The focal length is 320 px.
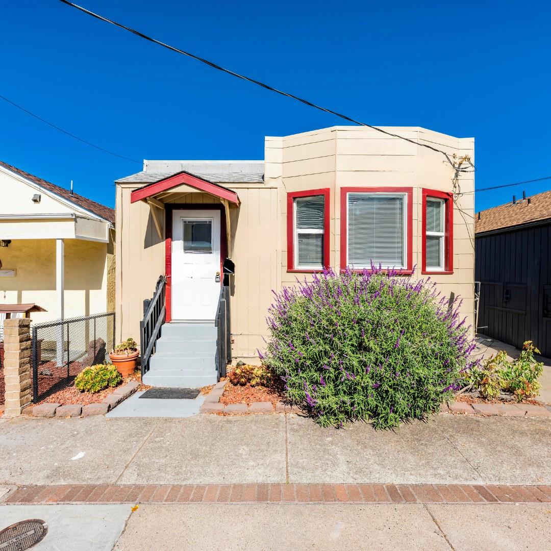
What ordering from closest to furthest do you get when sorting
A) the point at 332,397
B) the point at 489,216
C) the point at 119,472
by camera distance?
the point at 119,472, the point at 332,397, the point at 489,216

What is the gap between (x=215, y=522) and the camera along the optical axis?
100 inches

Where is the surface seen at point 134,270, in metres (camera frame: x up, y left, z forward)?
(0.10, 2.92, 6.66)

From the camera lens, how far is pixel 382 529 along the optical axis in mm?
2480

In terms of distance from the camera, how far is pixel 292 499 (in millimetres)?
2811

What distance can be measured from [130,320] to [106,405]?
2.40m

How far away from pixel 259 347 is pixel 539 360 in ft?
22.0

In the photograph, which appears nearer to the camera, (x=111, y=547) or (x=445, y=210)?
(x=111, y=547)

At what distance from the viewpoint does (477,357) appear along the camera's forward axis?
7168mm

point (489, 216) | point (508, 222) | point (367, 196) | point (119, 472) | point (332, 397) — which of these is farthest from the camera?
point (489, 216)

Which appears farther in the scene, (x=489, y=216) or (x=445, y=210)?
(x=489, y=216)

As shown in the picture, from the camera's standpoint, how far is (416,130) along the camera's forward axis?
6152 mm

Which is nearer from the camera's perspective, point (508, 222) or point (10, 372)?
point (10, 372)

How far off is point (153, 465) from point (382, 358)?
280 centimetres

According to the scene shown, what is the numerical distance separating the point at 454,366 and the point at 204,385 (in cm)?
378

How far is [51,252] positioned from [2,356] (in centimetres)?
252

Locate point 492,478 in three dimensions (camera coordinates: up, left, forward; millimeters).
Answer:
(-1953, -2090, 3098)

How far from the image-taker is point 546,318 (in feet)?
26.2

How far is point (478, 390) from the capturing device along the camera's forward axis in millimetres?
4980

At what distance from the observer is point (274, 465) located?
3307mm

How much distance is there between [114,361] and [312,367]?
3.78m

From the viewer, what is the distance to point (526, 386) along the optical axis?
15.6ft

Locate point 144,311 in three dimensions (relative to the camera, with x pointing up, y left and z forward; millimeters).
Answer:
(-707, 2547, 6238)
